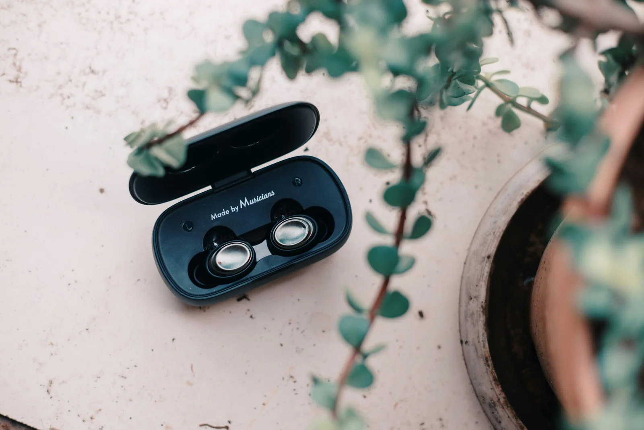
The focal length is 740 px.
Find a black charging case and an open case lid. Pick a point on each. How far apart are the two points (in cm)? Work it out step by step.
Black charging case: pixel (245, 205), depth ≈ 27.9 cm
Open case lid: pixel (231, 151), depth ≈ 26.8 cm
Difference across the image ≈ 2.0 cm
Depth difference = 27.9 - 26.8 = 1.1 cm
Straight-line distance = sqrt(difference across the image^2 + depth difference^2) = sqrt(2.0^2 + 1.1^2) = 2.3 cm
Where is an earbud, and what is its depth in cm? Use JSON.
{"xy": [227, 253], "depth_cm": 26.9}
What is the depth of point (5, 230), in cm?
28.8
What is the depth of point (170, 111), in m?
0.297
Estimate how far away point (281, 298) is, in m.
0.283
